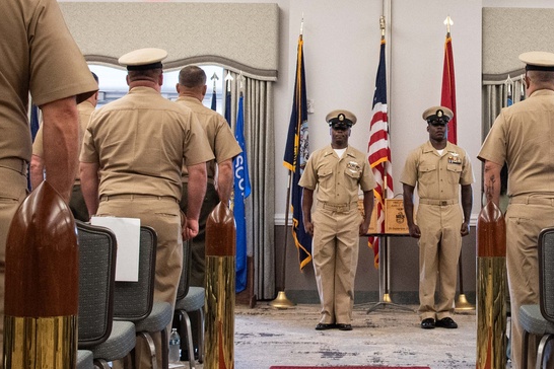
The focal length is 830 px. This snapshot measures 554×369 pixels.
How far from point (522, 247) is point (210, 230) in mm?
1470

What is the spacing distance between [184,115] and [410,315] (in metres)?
3.42

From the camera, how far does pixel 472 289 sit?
7482mm

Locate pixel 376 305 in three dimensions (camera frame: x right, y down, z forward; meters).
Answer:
(0.88, 1.07, 7.25)

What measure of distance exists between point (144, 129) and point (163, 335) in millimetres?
952

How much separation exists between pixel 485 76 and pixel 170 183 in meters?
4.42

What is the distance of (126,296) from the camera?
3.20 meters

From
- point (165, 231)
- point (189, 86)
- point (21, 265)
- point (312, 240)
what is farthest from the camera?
point (312, 240)

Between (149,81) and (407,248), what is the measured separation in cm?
398

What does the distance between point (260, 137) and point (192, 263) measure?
293 cm

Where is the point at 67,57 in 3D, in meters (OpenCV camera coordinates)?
(-0.51, -0.31, 2.09)

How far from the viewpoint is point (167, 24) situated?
7.83 meters

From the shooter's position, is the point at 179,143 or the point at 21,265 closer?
the point at 21,265

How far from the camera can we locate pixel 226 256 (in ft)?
11.1

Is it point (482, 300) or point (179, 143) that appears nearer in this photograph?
point (482, 300)

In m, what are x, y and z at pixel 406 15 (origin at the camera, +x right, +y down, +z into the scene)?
(1.19, -1.56, 7.56)

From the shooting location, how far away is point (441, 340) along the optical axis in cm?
540

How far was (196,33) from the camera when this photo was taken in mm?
7795

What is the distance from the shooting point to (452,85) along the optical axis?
7249mm

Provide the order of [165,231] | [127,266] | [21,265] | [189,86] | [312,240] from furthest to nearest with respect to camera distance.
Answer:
[312,240] → [189,86] → [165,231] → [127,266] → [21,265]

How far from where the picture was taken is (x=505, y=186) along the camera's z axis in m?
4.57

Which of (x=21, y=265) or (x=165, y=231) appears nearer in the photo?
(x=21, y=265)

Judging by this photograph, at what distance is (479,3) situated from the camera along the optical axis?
24.6 ft
